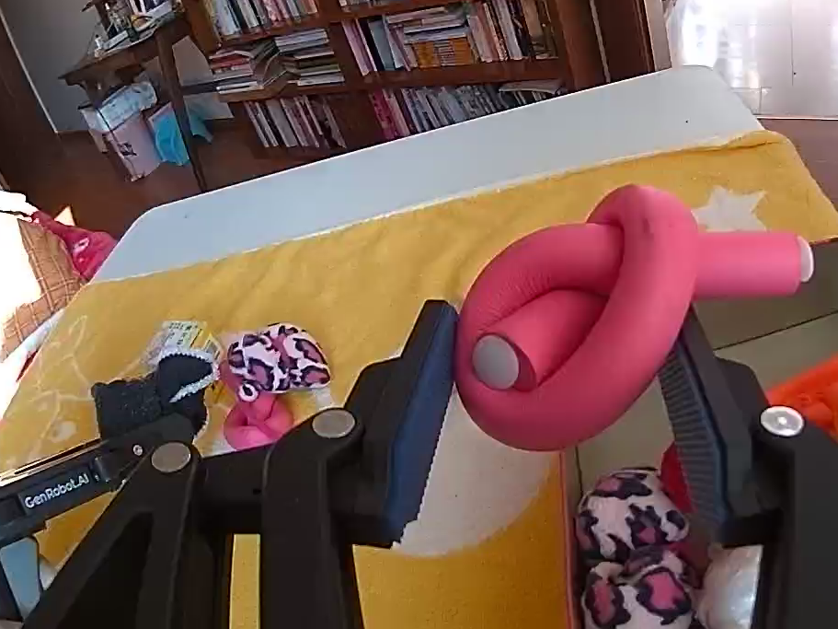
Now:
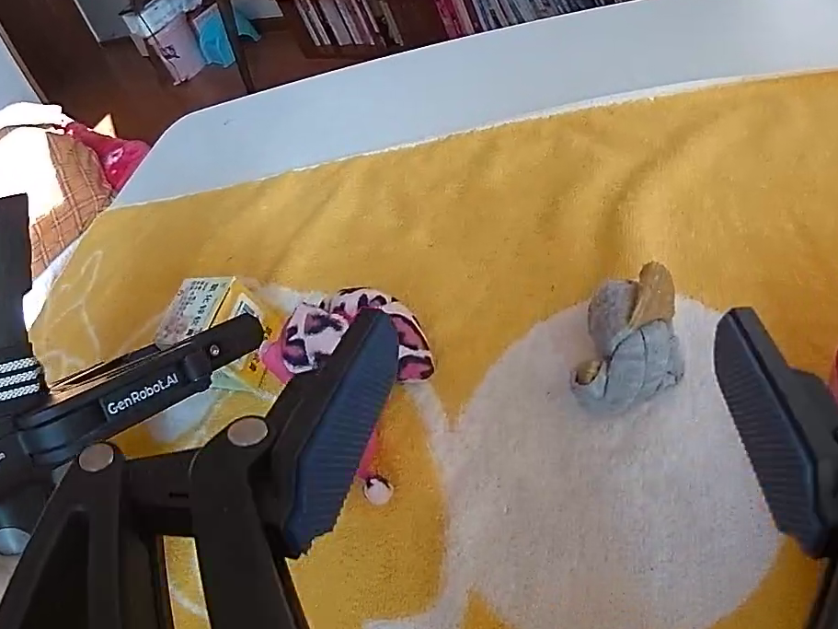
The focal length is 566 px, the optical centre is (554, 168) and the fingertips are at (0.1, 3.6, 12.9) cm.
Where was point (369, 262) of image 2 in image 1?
[291, 315]
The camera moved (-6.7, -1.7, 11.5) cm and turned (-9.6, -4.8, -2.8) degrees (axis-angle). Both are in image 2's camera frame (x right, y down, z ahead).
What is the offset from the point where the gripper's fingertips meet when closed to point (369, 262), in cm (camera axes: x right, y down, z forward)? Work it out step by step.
Same point in image 1: (291, 315)
Lens distortion: too large to triangulate
Estimated depth ≈ 30.6 cm
Right of the camera ≈ -10.5 cm
Down from the camera ≈ 5.3 cm
Offset = (right, down, depth) − fingertips = (-10.5, 5.3, 30.6) − (0.1, 3.6, 12.9) = (-10.6, 1.7, 17.7) cm
Is that point where the fingertips would close? no
